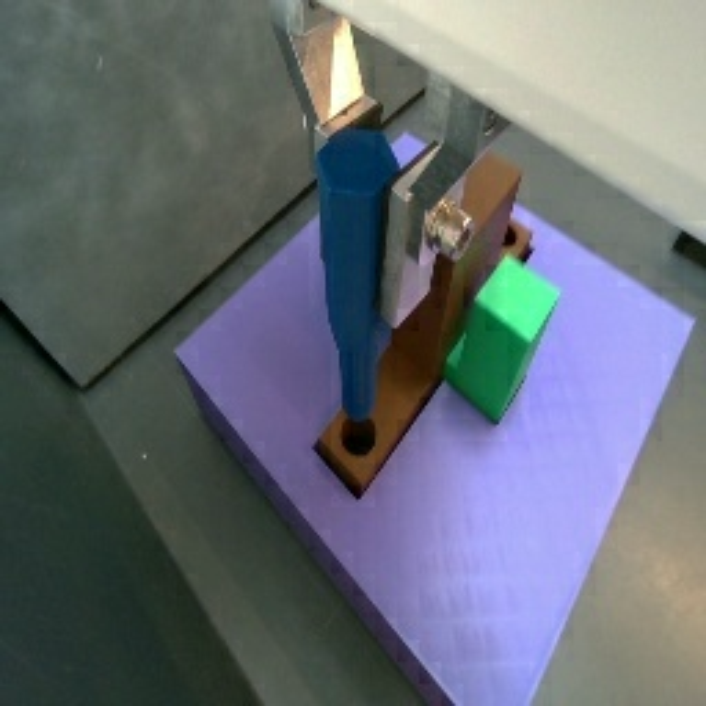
(1) Would a gripper nudging the green block at <506, 324> straight to the image's closest side edge push it right or left?
Solution: right
(2) To slide the green block at <506, 324> to the horizontal centre of the photo, which way should it move, right or left?
Solution: left
